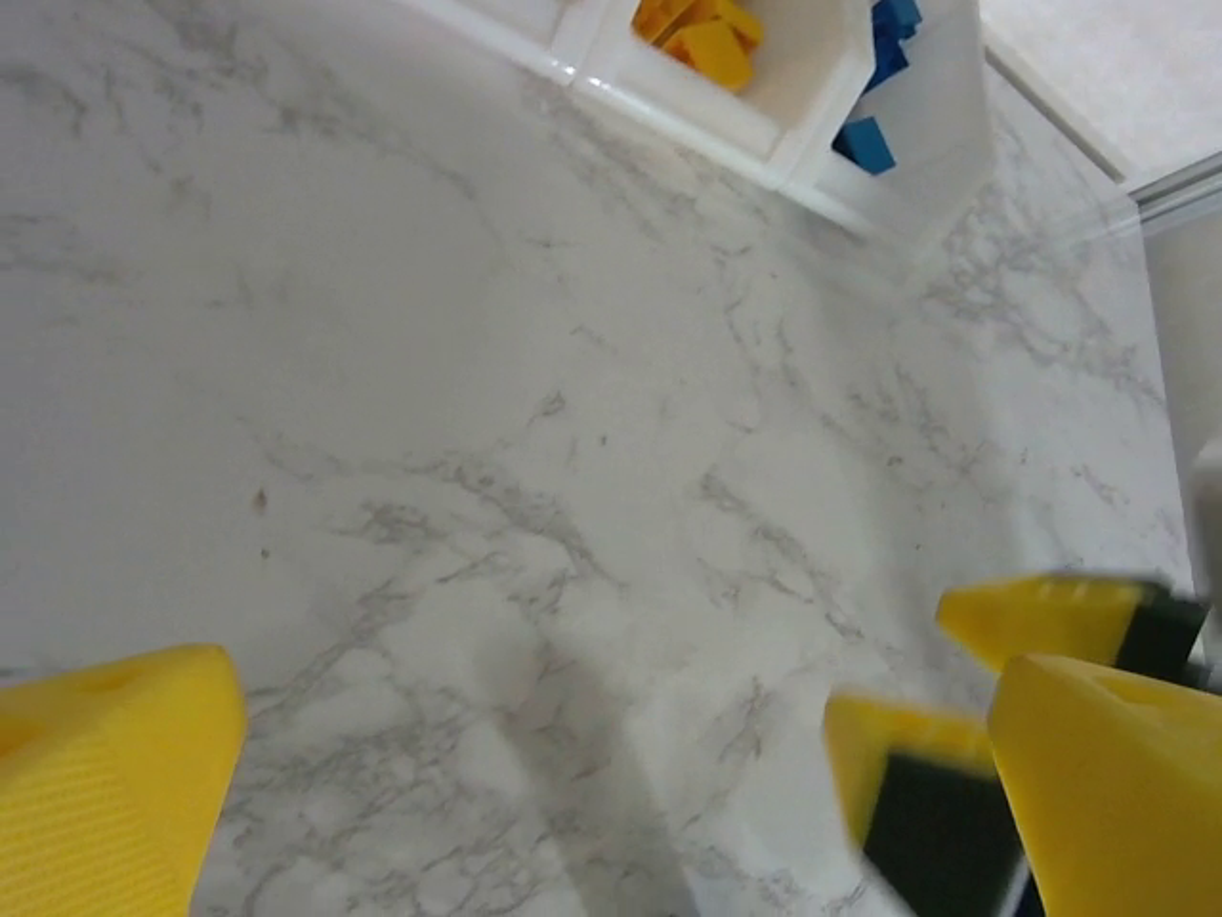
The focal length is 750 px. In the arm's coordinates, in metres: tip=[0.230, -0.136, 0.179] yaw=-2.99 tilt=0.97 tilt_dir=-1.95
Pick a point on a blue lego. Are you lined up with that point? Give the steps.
Blue lego: at (860, 142)
Going straight down, the gripper lands at: (290, 671)
Gap right in the picture ≈ 0.256 m
Gap up in the picture ≈ 0.284 m
Picture right, in the arm's axes = (cos(yaw), sin(yaw)) = (cos(-2.99), sin(-2.99)) = (-0.989, -0.151)
Picture up, in the arm's axes = (-sin(yaw), cos(yaw)) = (0.151, -0.989)
Move = gap right * picture right + gap up * picture up = 0.256 * (-0.989, -0.151) + 0.284 * (0.151, -0.989) = (-0.210, -0.320) m
New position = tip + move = (0.230, -0.136) + (-0.210, -0.320) = (0.020, -0.456) m
Distance to move = sqrt((-0.210)^2 + (-0.320)^2) = 0.383 m
Lined up (within 0.02 m)? 0.383 >= 0.02, so no
